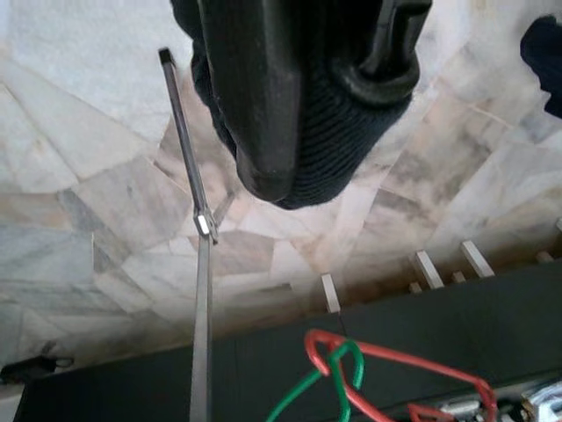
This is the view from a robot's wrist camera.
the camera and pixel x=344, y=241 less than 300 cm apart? yep
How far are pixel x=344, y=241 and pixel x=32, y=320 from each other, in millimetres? 1196
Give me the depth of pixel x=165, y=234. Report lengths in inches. 43.6
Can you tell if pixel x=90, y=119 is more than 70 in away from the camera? nope
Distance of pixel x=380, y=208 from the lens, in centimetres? 117.2
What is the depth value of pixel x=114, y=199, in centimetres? 98.5
